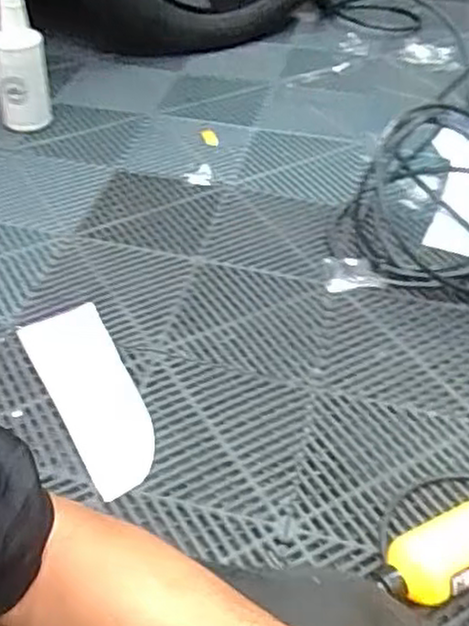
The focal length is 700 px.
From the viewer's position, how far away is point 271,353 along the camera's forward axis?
0.880 metres

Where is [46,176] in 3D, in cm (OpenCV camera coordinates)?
(-31.5, -22.7, 116.0)

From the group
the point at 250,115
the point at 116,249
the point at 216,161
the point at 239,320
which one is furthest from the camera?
the point at 250,115

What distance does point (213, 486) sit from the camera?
2.405 feet

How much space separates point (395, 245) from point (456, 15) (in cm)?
107.4

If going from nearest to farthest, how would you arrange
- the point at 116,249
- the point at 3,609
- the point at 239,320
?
1. the point at 3,609
2. the point at 239,320
3. the point at 116,249

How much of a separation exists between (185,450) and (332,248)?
0.427 meters

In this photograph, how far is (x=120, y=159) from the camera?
1.208 m

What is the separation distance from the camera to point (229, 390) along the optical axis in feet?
2.725

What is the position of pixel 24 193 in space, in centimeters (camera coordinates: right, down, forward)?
(-34.2, -19.4, 112.5)

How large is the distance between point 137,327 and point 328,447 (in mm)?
289

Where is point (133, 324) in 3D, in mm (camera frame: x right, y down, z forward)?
(-130, 15, 899)

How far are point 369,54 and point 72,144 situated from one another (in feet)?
2.467

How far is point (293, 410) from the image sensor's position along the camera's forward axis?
0.816 meters

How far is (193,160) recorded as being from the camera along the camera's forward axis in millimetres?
1199

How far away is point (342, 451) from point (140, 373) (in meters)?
0.255

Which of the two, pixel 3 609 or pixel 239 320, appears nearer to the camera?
pixel 3 609

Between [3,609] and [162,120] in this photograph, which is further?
[162,120]

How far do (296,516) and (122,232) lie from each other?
52.7cm

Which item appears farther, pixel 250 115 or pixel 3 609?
pixel 250 115

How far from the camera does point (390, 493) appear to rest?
741 millimetres

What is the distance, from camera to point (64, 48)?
1466 millimetres

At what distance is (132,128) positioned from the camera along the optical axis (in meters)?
1.290
